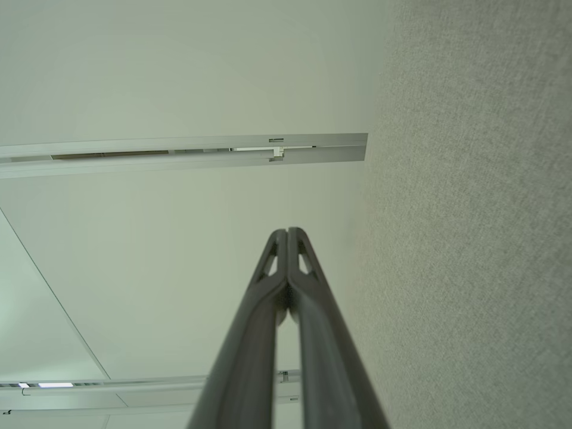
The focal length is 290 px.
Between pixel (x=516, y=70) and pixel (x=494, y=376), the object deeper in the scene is pixel (x=494, y=376).
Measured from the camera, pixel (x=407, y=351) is 276 millimetres away.
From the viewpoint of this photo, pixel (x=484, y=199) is 177 millimetres away.
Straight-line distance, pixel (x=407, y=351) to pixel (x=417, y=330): 34 millimetres.
